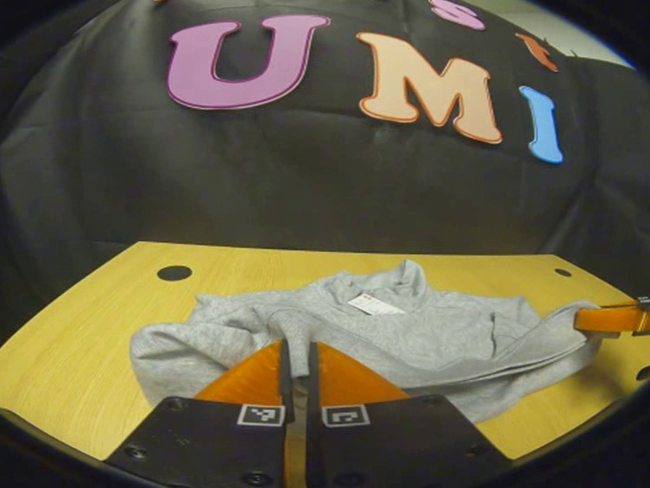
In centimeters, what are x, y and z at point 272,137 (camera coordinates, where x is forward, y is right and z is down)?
(47.0, -9.5, -22.4)

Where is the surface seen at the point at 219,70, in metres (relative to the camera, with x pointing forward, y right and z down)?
(0.394, -0.192, -0.373)

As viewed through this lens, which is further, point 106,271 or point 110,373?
point 106,271

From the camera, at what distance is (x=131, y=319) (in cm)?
27.2

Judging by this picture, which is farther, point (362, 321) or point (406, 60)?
point (406, 60)

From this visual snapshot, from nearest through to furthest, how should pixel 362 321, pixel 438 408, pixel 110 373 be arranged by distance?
pixel 438 408
pixel 110 373
pixel 362 321

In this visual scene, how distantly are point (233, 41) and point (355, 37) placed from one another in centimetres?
24.0

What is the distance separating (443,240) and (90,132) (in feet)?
2.769

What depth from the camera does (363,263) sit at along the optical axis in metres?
0.546

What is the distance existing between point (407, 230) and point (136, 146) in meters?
0.601

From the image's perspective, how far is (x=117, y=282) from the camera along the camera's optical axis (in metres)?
0.345

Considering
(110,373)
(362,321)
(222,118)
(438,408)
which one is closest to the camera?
(438,408)

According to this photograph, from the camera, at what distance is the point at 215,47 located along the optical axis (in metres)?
0.367

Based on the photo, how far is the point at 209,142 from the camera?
44.2 cm

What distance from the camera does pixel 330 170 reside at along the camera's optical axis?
515 millimetres

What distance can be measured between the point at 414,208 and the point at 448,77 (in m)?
0.363

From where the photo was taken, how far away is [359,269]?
51.2 centimetres

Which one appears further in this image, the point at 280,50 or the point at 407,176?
the point at 407,176

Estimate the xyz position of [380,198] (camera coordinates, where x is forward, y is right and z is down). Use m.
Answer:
(0.553, 0.115, -0.107)

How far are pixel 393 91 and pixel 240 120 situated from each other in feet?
1.010

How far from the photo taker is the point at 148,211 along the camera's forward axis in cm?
46.4

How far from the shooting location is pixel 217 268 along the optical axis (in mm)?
444

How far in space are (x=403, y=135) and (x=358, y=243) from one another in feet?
0.899
